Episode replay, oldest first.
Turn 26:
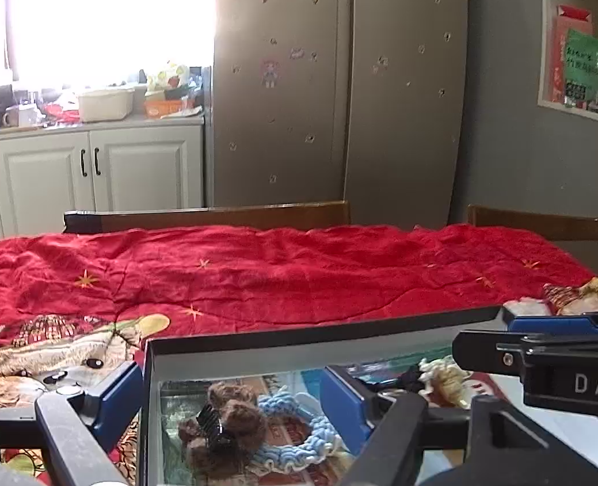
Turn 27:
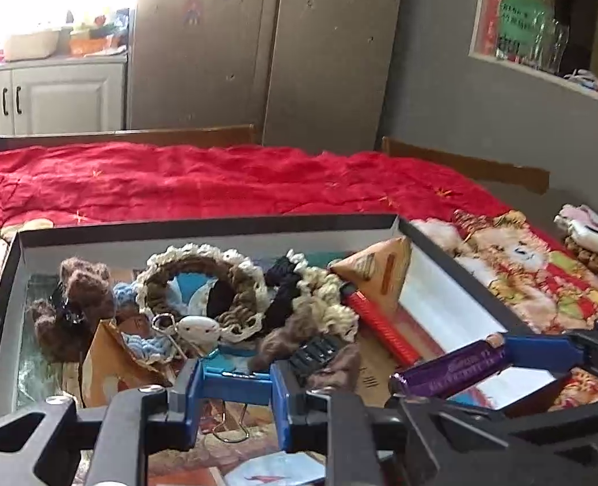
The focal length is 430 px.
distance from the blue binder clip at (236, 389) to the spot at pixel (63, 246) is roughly 203 mm
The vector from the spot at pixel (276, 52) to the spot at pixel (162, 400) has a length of 1394 mm.
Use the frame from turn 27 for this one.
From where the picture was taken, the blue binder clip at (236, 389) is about 130 mm away.
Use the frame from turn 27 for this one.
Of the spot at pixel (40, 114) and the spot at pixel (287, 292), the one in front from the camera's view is the spot at pixel (287, 292).
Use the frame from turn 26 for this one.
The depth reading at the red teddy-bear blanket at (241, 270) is 468 mm.
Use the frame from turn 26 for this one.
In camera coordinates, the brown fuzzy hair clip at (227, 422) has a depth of 210 mm.
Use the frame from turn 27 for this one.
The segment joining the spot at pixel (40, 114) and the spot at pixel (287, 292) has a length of 1622 mm.
